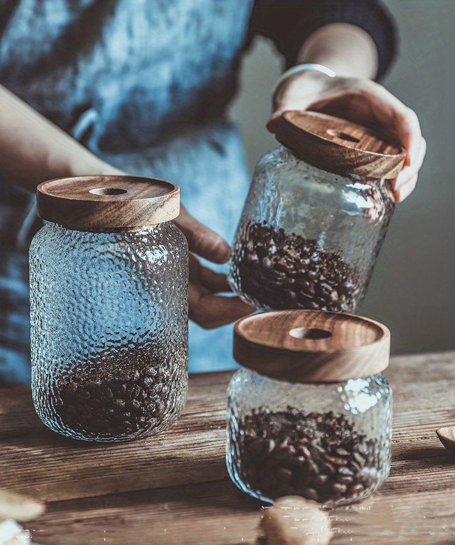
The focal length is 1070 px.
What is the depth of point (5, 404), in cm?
78.8
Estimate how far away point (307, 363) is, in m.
0.598
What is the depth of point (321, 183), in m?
0.764
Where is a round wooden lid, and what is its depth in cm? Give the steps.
Location: (311, 345)
Edges: (234, 341), (389, 349)
Span in pixels = sqrt((389 - 234)^2 + (349 - 341)^2) = 155 px
True span: about 8.9 cm
Distance from the camera = focal length * true span / span in pixels = 1070 * 8.9 / 155 = 61.4 cm
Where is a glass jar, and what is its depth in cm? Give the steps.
Location: (109, 307)
Edges: (107, 176), (109, 440)
Span in pixels = sqrt((109 - 107)^2 + (440 - 176)^2) = 264 px
True span: about 17.3 cm
Distance from the camera = focal length * true span / span in pixels = 1070 * 17.3 / 264 = 70.1 cm
